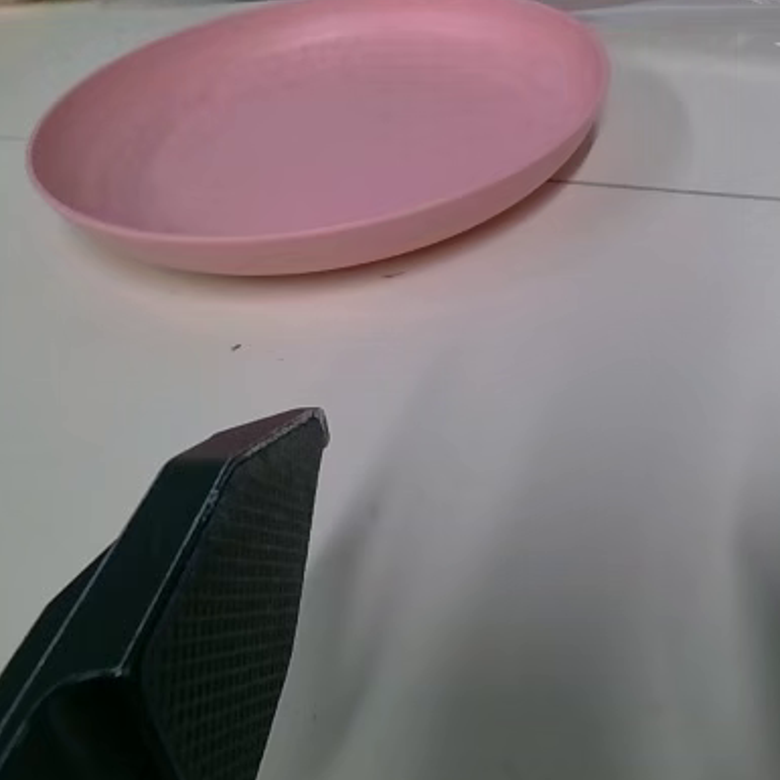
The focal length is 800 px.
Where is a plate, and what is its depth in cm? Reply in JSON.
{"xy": [353, 128], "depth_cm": 30.0}
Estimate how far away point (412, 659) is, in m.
0.148
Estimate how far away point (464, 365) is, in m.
0.207
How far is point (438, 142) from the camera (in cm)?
28.1
